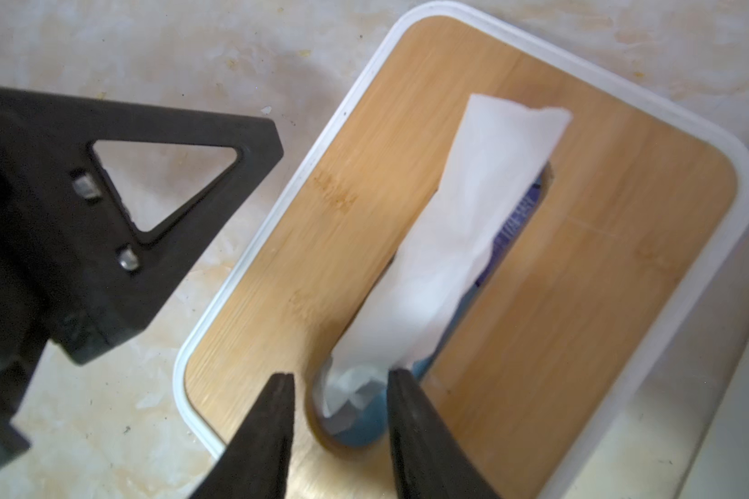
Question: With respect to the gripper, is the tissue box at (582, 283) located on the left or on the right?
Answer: Right.

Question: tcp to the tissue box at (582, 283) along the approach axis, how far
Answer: Around 1.6 cm to go.

